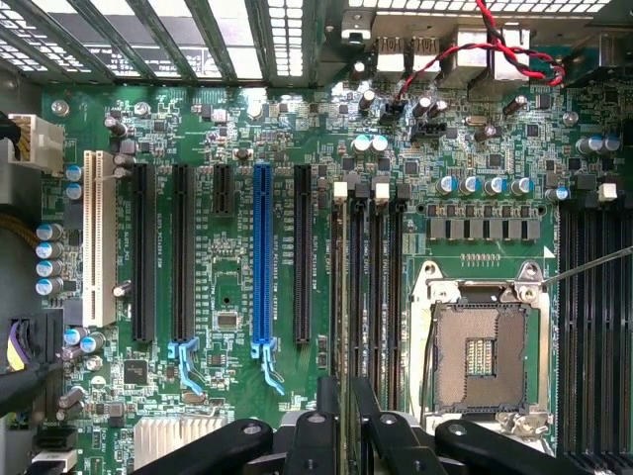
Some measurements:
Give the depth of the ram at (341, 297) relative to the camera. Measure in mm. Looks like 205 millimeters.
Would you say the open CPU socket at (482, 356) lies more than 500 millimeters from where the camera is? no
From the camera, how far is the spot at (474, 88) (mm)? 202 millimeters from the camera.
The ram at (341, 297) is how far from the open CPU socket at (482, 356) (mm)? 83 millimeters
